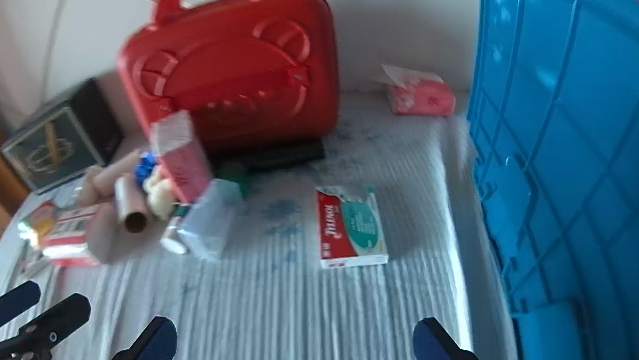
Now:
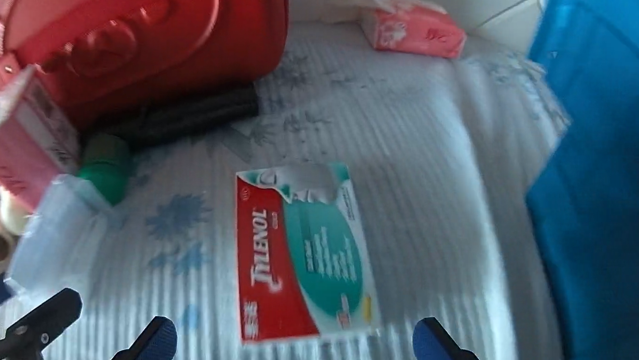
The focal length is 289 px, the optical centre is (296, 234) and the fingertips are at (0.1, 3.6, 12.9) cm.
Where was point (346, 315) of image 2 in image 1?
[370, 248]
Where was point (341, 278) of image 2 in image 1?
[368, 233]
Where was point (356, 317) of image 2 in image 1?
[375, 249]
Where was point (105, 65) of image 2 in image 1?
[235, 120]
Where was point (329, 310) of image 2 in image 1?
[362, 246]
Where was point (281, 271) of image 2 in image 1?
[340, 230]
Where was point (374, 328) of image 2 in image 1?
[383, 255]
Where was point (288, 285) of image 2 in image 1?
[344, 236]
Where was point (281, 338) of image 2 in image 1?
[341, 258]
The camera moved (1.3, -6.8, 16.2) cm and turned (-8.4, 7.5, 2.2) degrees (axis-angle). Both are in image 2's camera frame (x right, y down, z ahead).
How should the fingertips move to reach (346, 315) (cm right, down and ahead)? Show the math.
Match in image 1: (370, 248)
Lens distortion: small
With the camera's turn undone = (370, 248) rotated by (8.4, -7.5, -2.2) degrees = (331, 204)
Parallax in y = 204 - 315 = -111 px
Pixels from centre = 204 - 234 = -30 px
Depth = (focal length * move down - pixels from centre * move ahead) / parallax = (289 * (-6.8) - (-30) * 16.2) / (-111) = (-1965.2 - (-486)) / (-111) = -1479.2 / (-111) = 13.3 cm
Right of the camera ~ 2.4 cm
Down from the camera ~ 3.9 cm
Offset = (right, down, depth) - fingertips = (2.4, 3.9, 13.3) - (0.1, 3.6, 12.9) = (2.3, 0.3, 0.4) cm
Would the fingertips close on that exact spot? maybe
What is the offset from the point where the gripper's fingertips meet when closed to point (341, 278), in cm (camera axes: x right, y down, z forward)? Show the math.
Match in image 1: (368, 233)
Lens distortion: small
With the camera's turn undone = (368, 233) rotated by (8.4, -7.5, -2.2) degrees = (329, 189)
Parallax in y = 189 - 278 = -89 px
Pixels from centre = 189 - 234 = -45 px
Depth = (focal length * move down - pixels from centre * move ahead) / parallax = (289 * (-6.8) - (-45) * 16.2) / (-89) = (-1965.2 - (-729)) / (-89) = -1236.2 / (-89) = 13.9 cm
Right of the camera = (x - centre x) * depth / focal length = (341 - 296) * 13.9 / 289 = 2.2 cm
Down from the camera = (y - centre y) * depth / focal length = (278 - 234) * 13.9 / 289 = 2.1 cm
Offset = (right, down, depth) - fingertips = (2.2, 2.1, 13.9) - (0.1, 3.6, 12.9) = (2.1, -1.5, 1.0) cm
Would the fingertips close on that exact spot? maybe
